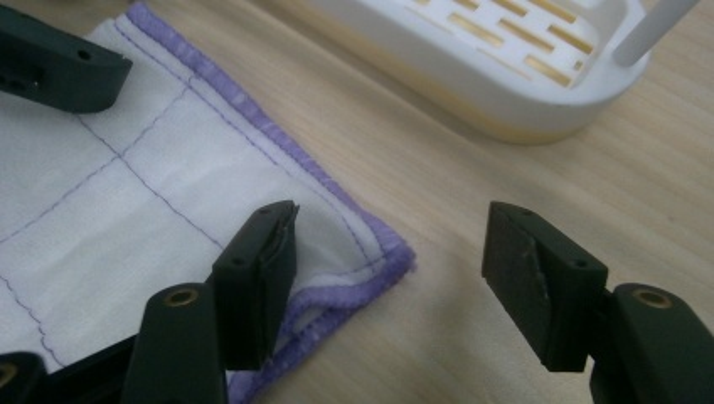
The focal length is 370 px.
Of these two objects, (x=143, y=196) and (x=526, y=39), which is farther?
(x=526, y=39)

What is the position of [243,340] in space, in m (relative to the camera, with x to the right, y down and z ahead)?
(-0.020, 0.025, 0.066)

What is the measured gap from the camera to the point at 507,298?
0.08 metres

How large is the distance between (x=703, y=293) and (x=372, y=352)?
0.11m

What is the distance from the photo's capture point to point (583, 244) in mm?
121

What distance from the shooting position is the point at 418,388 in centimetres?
10.6

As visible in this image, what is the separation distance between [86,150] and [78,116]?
1.3 centimetres

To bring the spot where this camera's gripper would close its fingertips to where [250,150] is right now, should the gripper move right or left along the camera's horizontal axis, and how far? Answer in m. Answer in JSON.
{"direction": "left", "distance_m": 0.040}

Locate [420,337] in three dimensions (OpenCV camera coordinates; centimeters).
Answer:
(1.9, 4.1, 11.1)

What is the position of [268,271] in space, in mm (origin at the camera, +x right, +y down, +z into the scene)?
(-17, 13, 70)

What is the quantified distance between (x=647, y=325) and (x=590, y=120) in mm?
87

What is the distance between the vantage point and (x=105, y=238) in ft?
0.31

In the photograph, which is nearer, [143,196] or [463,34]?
[143,196]

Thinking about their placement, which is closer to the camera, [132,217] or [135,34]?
[132,217]

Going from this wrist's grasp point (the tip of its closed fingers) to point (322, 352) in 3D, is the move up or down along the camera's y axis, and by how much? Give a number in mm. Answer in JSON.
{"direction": "down", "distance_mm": 39}

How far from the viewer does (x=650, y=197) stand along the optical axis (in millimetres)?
127

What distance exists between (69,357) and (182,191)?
0.05 metres

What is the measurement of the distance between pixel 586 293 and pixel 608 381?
0.01 metres

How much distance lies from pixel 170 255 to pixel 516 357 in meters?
0.10

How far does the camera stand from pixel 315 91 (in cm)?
13.8

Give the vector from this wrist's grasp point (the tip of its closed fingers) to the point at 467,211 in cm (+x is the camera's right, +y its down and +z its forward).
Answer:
(2.9, -0.3, 1.2)

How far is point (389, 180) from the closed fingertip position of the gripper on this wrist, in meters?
0.02

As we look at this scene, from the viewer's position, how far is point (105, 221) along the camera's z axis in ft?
0.32

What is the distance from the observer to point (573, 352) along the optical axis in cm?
6.9

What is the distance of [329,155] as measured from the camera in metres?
0.13
